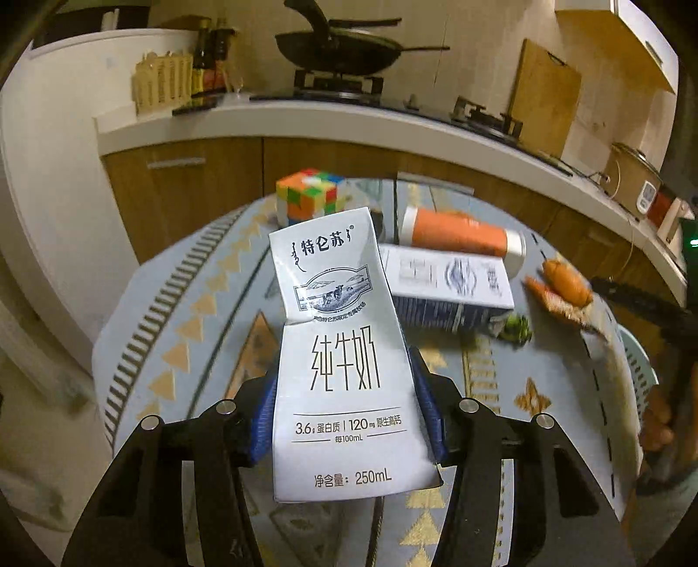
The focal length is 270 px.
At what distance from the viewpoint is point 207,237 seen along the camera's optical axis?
0.27m

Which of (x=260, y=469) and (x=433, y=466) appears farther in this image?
(x=260, y=469)

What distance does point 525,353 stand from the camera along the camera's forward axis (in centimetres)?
20.5

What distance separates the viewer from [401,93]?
744 mm

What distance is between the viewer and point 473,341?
21.1 centimetres

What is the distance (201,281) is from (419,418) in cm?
22.5

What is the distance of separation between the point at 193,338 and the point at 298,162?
0.34m

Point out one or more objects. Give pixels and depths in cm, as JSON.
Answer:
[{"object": "orange cup", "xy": [461, 236], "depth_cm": 22.3}, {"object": "white milk carton", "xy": [337, 349], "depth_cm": 11.1}, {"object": "patterned counter", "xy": [197, 313], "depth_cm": 20.4}]

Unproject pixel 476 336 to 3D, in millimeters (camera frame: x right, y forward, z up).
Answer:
(112, 215, -42)

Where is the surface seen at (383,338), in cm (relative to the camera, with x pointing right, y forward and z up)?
(1.4, 11.2, -2.1)

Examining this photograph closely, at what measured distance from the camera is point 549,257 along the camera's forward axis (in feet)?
1.05

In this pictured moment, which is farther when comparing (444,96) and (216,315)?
(444,96)

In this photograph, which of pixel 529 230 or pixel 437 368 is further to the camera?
pixel 529 230

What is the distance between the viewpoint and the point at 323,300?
4.82 inches

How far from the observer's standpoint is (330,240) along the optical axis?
0.13 meters

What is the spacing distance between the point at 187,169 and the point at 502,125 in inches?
29.46

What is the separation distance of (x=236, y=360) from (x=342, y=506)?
0.12 metres

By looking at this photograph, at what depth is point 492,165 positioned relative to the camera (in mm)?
377
